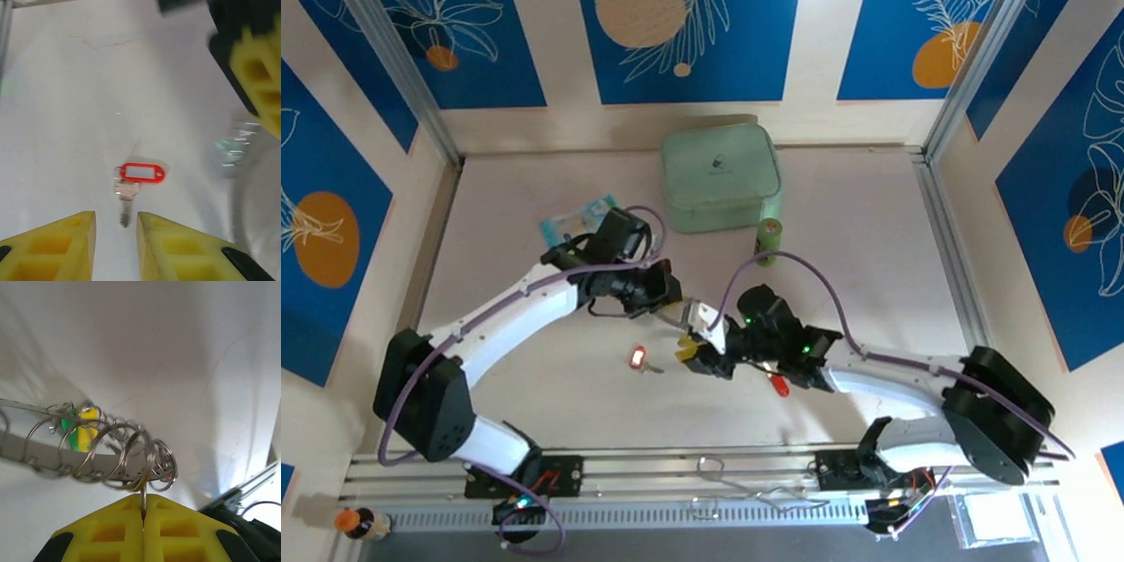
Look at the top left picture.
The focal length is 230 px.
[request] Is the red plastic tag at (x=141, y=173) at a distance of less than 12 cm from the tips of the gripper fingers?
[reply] no
